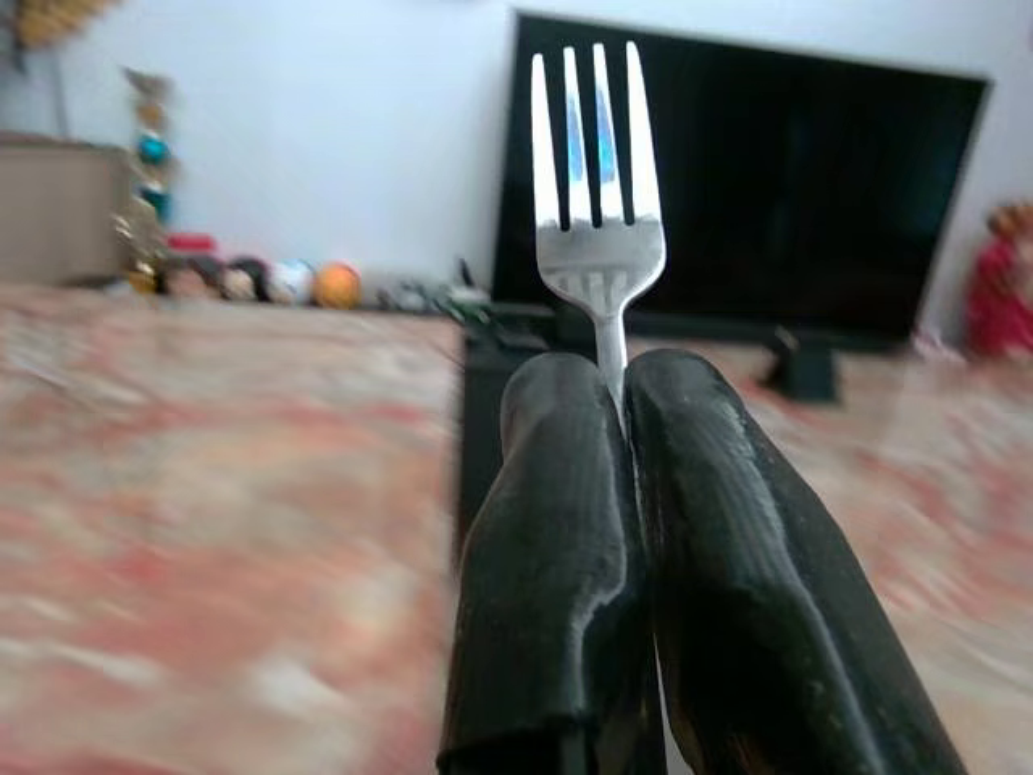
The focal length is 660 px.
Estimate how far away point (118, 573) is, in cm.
34.0
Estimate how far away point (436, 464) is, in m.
0.495
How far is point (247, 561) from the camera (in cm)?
36.1
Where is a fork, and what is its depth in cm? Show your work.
Pixel: (601, 267)
Endpoints: (536, 238), (661, 224)
Size in the image = √((661 - 536)² + (238 - 224)²) = 126 px
Actual size ≈ 2.3 cm
Distance = focal length × actual size / size in the image = 660 × 2.3 / 126 = 12.0 cm
